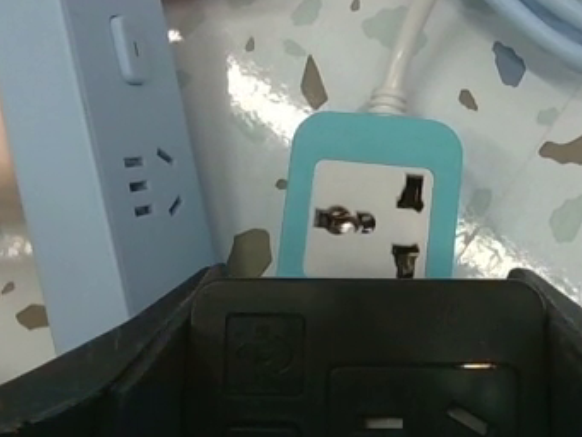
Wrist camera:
Operator: From the camera, how far is point (463,332)? (Unit: m)
Robot: 0.103 m
Operator: Work out how far point (127,140) is from the camera's viewpoint. (Unit: m)
Robot: 0.177 m
Operator: How far is point (149,431) from me, looking through this camera? (Unit: m)
Robot: 0.098 m
Operator: Is point (555,115) more than 0.3 m from where the picture was taken? Yes or no?
Robot: no
Operator: Assess if point (198,432) is at a larger distance from the camera than point (304,21). Yes or no?
Robot: no
Operator: How far is point (222,417) from me, looking through this camera? (Unit: m)
Robot: 0.106 m
